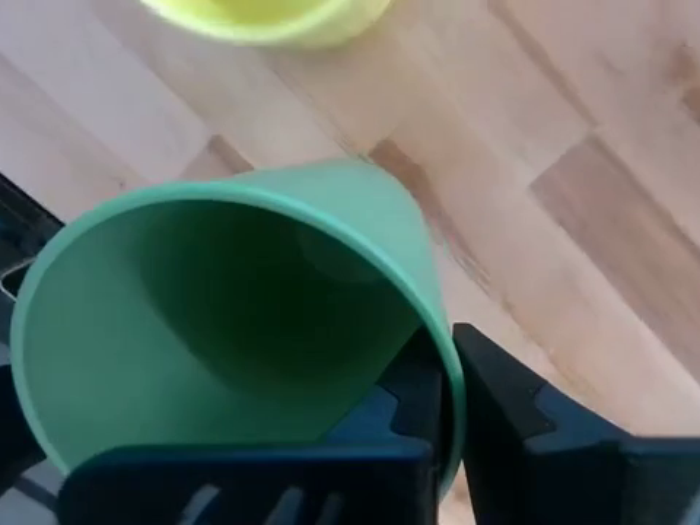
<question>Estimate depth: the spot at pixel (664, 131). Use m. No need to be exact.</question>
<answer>0.20m</answer>
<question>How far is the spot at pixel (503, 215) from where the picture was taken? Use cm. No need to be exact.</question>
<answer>23cm</answer>
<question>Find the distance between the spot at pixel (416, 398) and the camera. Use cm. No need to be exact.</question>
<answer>7cm</answer>
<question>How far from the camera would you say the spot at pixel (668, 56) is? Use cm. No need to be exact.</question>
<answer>19cm</answer>
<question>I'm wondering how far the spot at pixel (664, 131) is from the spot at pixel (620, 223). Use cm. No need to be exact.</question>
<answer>5cm</answer>
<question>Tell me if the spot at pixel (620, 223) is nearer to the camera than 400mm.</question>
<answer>yep</answer>
